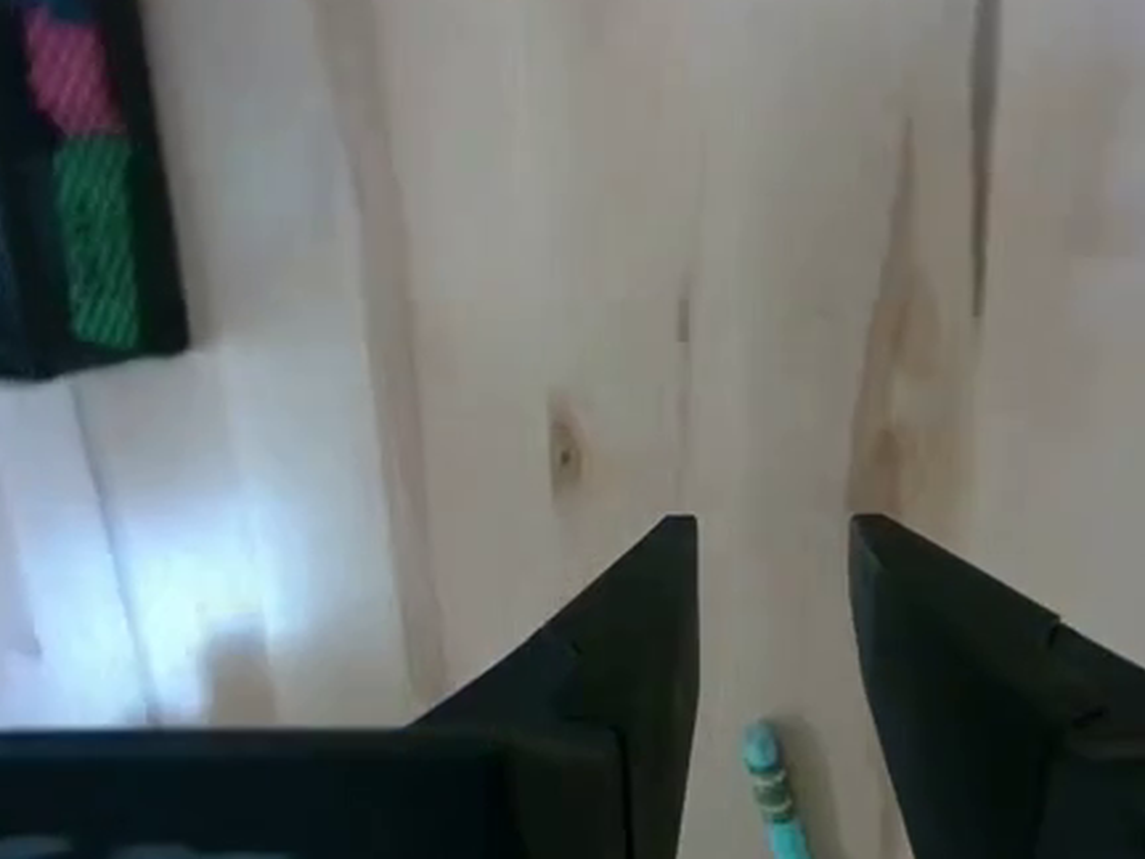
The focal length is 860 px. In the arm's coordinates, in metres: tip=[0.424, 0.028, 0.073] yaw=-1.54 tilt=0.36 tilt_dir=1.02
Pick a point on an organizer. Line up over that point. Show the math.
Organizer: at (1, 157)
Where the gripper would land: (844, 455)
Gap right in the picture ≈ -0.184 m
Gap up in the picture ≈ 0.062 m
Picture right, in the arm's axes = (cos(yaw), sin(yaw)) = (cos(-1.54), sin(-1.54)) = (0.031, -1.000)
Picture up, in the arm's axes = (-sin(yaw), cos(yaw)) = (1.000, 0.031)
Move = gap right · picture right + gap up · picture up = -0.184 · (0.031, -1.000) + 0.062 · (1.000, 0.031) = (0.056, 0.186) m
Goal = tip + move = (0.424, 0.028) + (0.056, 0.186) = (0.480, 0.214) m
Distance to move = √(0.056² + 0.186²) = 0.194 m
Lined up before moving (within 0.02 m)? 0.194 ≥ 0.02, so no
